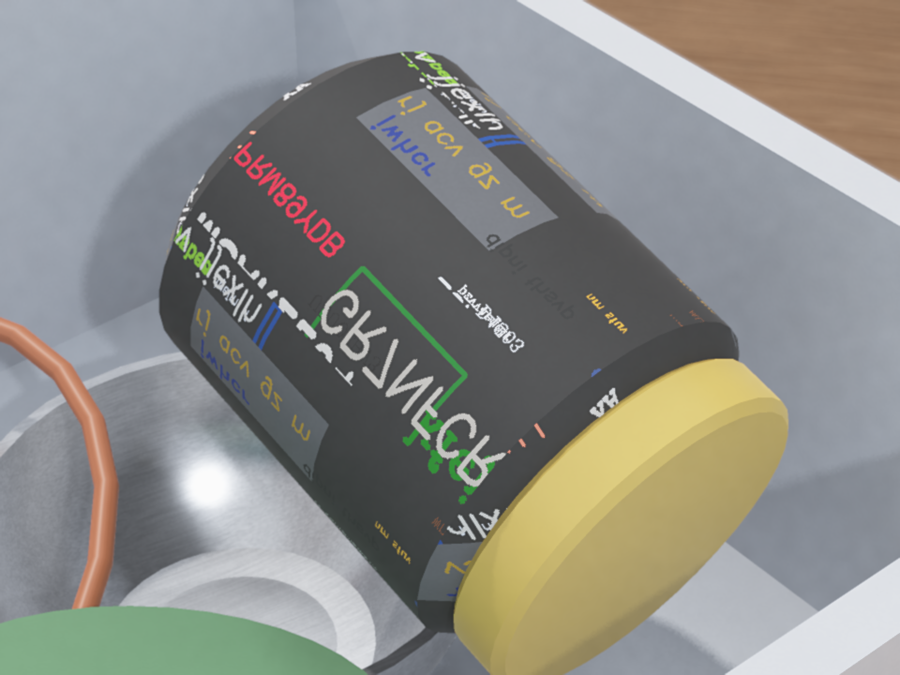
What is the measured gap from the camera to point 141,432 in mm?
543

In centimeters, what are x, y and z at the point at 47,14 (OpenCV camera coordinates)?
(-10.0, -8.1, 56.1)

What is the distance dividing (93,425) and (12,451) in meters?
0.033

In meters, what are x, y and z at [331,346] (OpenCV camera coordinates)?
(-0.023, 0.002, 0.430)

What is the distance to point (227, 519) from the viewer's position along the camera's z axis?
1.801 feet

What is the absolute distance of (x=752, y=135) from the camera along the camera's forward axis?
486 mm

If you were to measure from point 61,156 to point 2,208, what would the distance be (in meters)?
0.021

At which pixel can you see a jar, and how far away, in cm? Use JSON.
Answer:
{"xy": [467, 362], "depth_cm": 41.8}

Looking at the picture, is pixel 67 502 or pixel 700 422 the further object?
pixel 67 502

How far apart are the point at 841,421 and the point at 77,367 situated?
21.8 centimetres

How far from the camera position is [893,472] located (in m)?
0.493

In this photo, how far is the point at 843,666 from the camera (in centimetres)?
36.4

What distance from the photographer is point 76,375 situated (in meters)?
0.503

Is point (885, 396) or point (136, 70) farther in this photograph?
point (136, 70)

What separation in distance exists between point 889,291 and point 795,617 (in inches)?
3.96

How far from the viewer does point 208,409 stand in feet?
1.794

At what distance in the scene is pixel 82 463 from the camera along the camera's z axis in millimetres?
535

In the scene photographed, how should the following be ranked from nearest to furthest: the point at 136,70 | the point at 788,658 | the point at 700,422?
1. the point at 788,658
2. the point at 700,422
3. the point at 136,70
